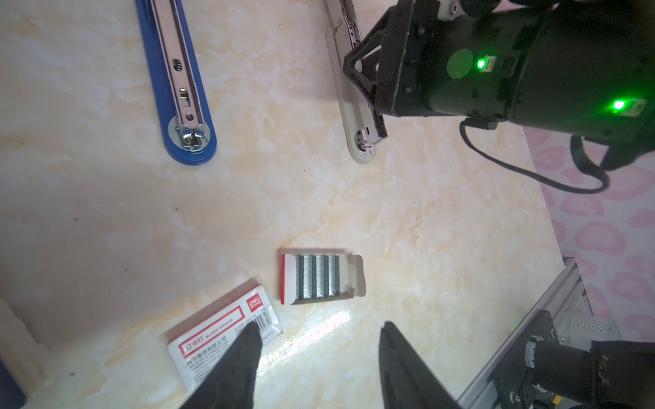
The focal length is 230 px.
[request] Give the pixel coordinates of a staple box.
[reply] (212, 340)
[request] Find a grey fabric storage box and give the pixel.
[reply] Not in frame
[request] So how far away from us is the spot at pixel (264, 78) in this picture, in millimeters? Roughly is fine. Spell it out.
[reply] Two hundred twenty-three millimetres
